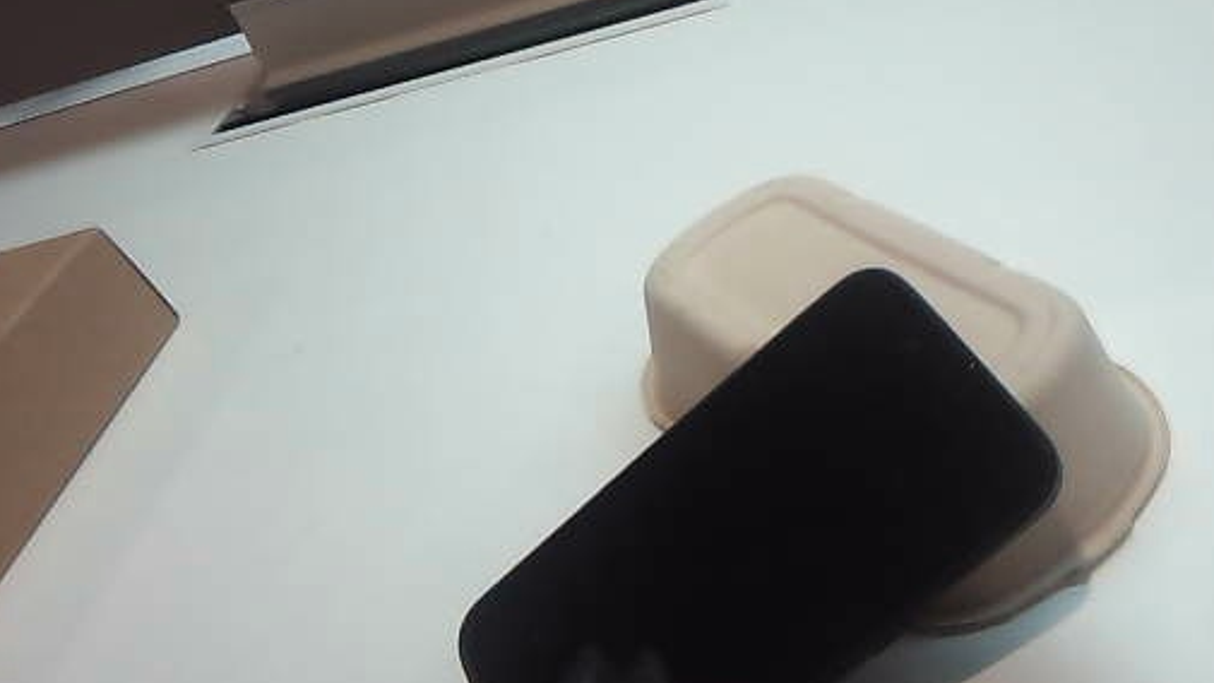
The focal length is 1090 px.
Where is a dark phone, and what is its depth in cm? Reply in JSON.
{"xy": [864, 462], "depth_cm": 27.6}
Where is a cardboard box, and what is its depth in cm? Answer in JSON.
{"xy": [56, 325], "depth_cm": 50.8}
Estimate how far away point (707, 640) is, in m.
0.28
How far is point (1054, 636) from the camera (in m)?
0.29
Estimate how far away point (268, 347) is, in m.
0.53
